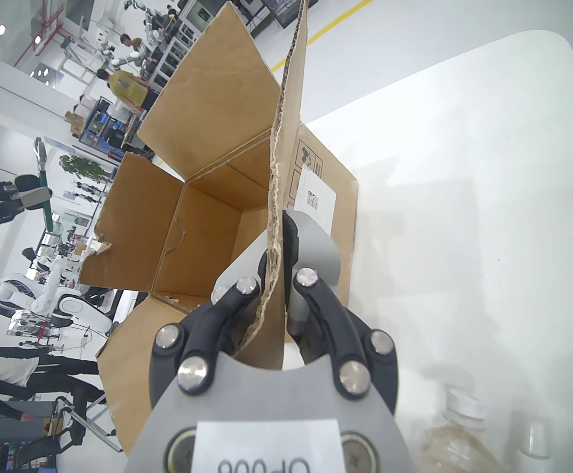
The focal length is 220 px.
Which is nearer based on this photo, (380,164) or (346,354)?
(346,354)

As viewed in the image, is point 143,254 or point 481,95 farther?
point 143,254

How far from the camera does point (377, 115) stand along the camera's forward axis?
35.4 centimetres

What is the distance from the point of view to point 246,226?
47.5 centimetres

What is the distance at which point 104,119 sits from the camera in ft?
13.84

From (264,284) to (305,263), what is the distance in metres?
0.02

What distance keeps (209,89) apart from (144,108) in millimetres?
4934

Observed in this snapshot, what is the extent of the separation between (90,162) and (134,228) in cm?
622.1

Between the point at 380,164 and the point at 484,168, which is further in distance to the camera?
the point at 380,164

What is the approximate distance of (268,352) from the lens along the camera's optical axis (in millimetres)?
93

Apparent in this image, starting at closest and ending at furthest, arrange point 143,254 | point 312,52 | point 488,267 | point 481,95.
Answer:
point 488,267, point 481,95, point 143,254, point 312,52

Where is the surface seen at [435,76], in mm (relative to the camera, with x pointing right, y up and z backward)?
(237, 230, -299)

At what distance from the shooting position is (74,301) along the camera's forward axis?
5.436ft

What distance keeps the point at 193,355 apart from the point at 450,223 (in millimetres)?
285

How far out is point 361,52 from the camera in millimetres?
1309

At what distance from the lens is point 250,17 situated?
2587 mm

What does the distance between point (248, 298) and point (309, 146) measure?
0.578 feet

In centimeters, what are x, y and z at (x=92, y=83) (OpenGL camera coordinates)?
(-402.0, 313.3, -430.8)

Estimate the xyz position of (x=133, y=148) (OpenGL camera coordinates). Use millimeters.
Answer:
(-3013, 1664, -4323)

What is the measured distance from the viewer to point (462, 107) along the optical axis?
26.1cm

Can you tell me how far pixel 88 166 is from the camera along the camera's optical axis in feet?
15.67

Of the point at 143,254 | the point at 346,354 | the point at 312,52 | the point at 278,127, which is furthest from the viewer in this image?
the point at 312,52

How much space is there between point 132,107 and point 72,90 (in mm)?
1974
